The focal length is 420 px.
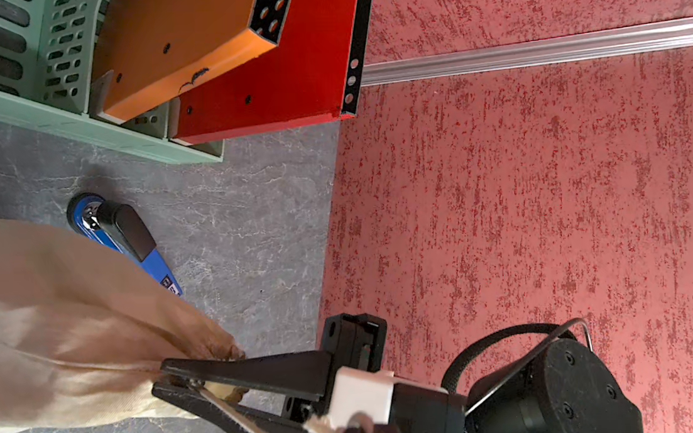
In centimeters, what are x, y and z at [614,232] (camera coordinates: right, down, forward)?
(47.0, 2.6, 71.4)

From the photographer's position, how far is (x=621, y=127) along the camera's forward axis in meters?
0.734

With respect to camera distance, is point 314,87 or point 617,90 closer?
point 314,87

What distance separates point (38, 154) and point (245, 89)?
0.215m

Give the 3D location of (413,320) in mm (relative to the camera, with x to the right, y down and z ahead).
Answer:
(137, 196, 858)

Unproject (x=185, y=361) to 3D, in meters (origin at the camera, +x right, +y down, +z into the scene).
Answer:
(-0.077, 0.065, 0.211)

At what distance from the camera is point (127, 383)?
0.755 feet

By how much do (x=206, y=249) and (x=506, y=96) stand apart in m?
0.633

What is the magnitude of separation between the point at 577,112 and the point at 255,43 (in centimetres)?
72.8

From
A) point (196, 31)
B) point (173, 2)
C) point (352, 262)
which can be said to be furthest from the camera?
point (352, 262)

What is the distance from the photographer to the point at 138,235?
1.520 ft

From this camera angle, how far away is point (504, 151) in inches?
32.50

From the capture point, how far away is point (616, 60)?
0.754 metres

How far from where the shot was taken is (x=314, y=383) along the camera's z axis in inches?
8.11

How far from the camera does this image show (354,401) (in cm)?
14.3

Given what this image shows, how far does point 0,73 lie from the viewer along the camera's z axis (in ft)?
1.297

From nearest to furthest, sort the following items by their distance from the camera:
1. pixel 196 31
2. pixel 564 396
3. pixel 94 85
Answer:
pixel 564 396
pixel 196 31
pixel 94 85

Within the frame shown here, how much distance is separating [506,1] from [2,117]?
706 millimetres

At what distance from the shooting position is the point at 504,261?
0.793m

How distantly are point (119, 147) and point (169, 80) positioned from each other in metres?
0.215

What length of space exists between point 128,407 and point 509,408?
0.195 metres

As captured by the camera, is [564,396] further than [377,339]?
No

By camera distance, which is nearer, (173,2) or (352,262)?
(173,2)
